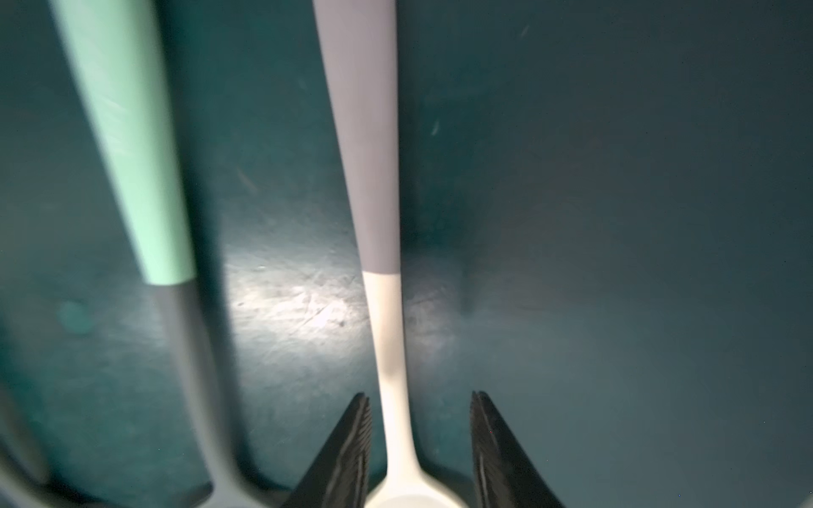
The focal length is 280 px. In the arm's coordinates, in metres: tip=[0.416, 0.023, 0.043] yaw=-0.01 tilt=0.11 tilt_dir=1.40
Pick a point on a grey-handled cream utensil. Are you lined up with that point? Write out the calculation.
Grey-handled cream utensil: at (354, 23)
Going straight down, the gripper lands at: (416, 343)
Offset right in the picture ≈ -0.018 m
Offset up in the picture ≈ 0.106 m
Picture right, in the arm's axes = (cos(yaw), sin(yaw)) = (cos(-0.01), sin(-0.01)) = (1.000, -0.010)
Picture up, in the arm's axes = (-sin(yaw), cos(yaw)) = (0.010, 1.000)
Move = offset right × picture right + offset up × picture up = -0.018 × (1.000, -0.010) + 0.106 × (0.010, 1.000) = (-0.017, 0.106) m
New position = tip + move = (0.416, 0.023) + (-0.017, 0.106) = (0.399, 0.129) m
Distance to move = √((-0.017)² + 0.106²) = 0.107 m
Lined up (within 0.02 m)? 0.107 ≥ 0.02, so no
